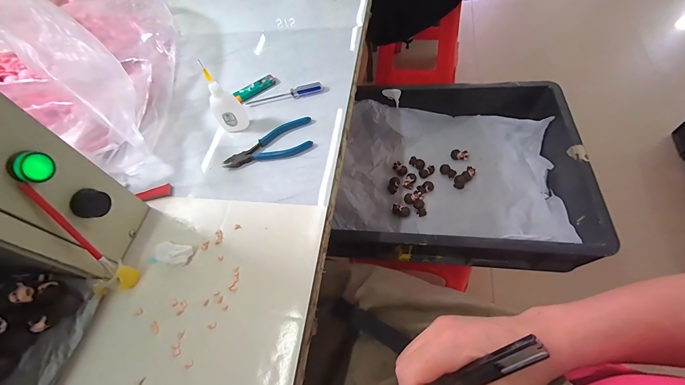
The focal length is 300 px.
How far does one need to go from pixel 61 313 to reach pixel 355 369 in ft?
1.10

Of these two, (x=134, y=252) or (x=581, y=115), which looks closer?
(x=134, y=252)

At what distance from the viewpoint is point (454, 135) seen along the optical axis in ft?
2.46

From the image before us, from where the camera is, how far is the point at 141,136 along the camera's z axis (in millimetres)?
425

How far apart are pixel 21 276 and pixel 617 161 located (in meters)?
1.48

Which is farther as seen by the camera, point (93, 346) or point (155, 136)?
point (155, 136)

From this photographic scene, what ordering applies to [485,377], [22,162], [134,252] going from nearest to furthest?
[485,377] < [22,162] < [134,252]

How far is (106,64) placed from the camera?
442mm

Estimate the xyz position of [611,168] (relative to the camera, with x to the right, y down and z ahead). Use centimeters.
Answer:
(92.6, -8.4, 103.1)

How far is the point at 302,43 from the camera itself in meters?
0.57

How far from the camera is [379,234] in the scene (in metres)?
0.55

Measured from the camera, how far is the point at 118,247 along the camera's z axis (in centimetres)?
36.6

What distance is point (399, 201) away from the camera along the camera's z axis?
2.342 feet

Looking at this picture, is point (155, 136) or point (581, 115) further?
point (581, 115)

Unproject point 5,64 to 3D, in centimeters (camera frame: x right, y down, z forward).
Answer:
(-62.7, -23.7, 55.7)

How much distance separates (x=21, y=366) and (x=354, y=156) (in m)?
0.66

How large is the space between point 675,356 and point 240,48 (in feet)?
2.35

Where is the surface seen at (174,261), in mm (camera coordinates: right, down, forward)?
(-197, 81, 352)

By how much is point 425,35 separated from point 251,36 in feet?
3.69

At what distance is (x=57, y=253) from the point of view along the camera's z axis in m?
0.30

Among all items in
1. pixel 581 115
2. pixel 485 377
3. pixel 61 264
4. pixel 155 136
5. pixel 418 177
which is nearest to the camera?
pixel 485 377

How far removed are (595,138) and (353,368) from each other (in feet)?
3.79

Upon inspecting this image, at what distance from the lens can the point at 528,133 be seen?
694 mm
